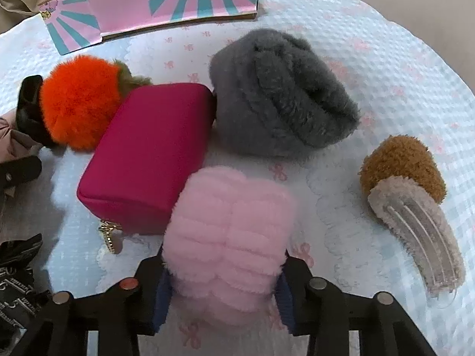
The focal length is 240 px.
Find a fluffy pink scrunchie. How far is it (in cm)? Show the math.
Pixel: (230, 228)
Edges: (167, 227), (281, 266)
Size in pixels = √((281 - 167)² + (266 - 227)²) = 120 px
Real size ≈ 4.9 cm
Depth = focal length × real size / size in pixels = 240 × 4.9 / 120 = 9.8 cm
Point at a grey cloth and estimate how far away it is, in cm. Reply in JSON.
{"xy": [281, 102], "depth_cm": 11.2}
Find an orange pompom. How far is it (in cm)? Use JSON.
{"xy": [79, 95], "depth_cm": 13.7}
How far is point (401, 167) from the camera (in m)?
0.107
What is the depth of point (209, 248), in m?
0.088
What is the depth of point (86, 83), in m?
0.138
